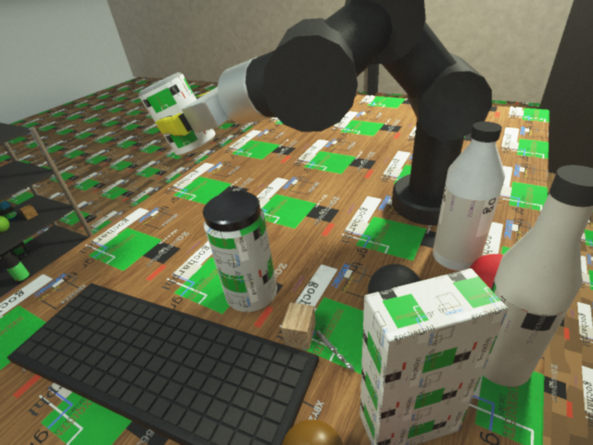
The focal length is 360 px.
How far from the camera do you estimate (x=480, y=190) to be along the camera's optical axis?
1.387ft

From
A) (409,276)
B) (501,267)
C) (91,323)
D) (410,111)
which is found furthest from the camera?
(410,111)

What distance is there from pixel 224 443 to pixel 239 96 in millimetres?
367

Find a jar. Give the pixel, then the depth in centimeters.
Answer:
(241, 249), 40.6 centimeters

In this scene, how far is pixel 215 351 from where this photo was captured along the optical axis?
1.353 ft

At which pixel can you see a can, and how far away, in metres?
(170, 104), 0.531 metres

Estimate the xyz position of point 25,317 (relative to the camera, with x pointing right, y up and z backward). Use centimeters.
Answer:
(-38.1, -13.3, -50.3)

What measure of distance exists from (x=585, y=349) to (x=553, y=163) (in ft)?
4.228

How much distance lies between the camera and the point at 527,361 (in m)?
0.340

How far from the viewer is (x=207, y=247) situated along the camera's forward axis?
591 mm

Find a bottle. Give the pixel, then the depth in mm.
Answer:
(470,199), 434 mm

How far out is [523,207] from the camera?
604mm

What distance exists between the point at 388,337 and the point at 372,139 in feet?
2.327

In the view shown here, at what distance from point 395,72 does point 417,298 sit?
352 mm

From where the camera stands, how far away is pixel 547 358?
1.230m

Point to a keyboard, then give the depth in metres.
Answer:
(170, 369), 0.399 metres

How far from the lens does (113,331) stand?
0.449m

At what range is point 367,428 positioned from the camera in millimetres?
338

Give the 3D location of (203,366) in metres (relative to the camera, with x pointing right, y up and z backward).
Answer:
(-0.104, -0.160, -0.399)

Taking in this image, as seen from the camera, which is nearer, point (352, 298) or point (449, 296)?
point (449, 296)

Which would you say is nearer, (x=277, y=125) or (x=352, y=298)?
(x=352, y=298)
